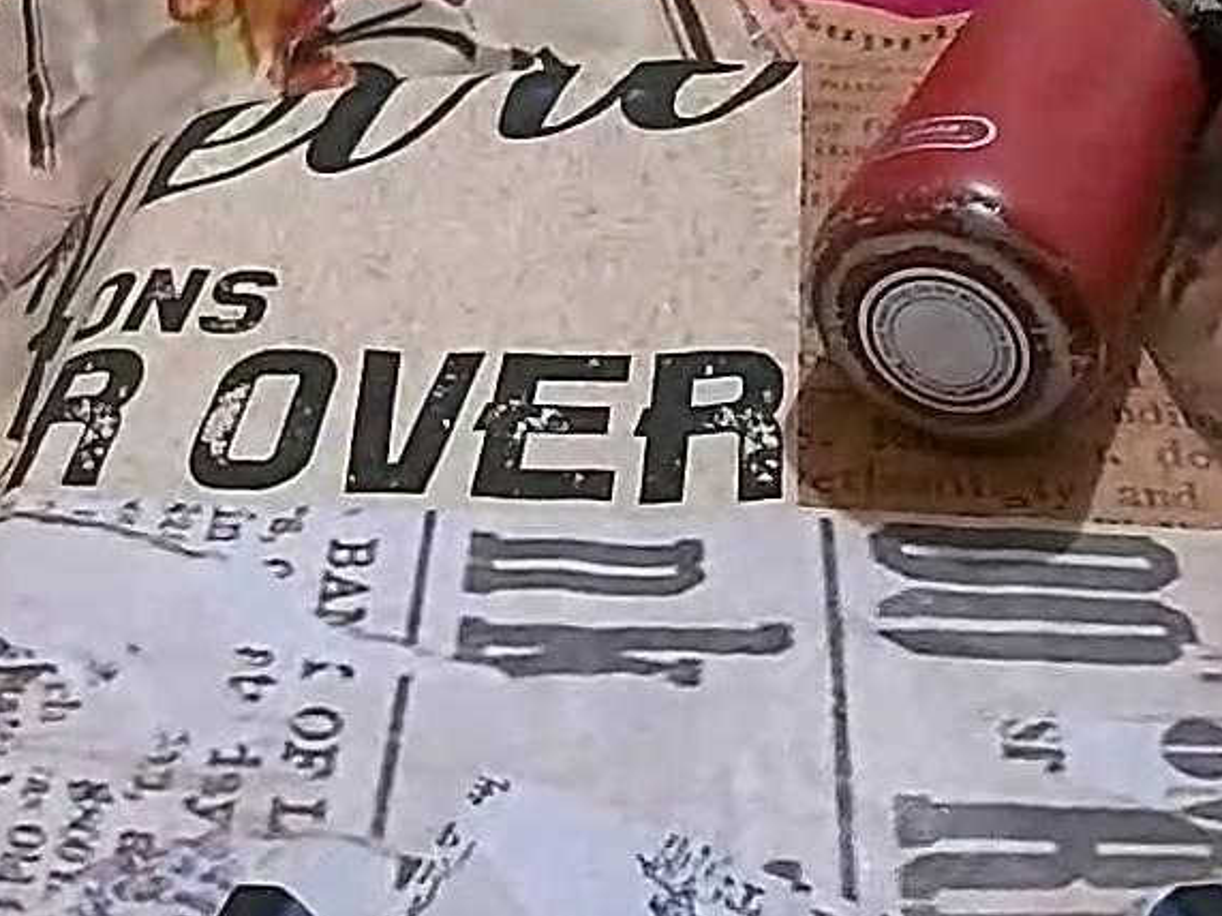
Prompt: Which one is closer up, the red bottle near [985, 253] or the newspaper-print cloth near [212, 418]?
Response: The red bottle is nearer the lens.

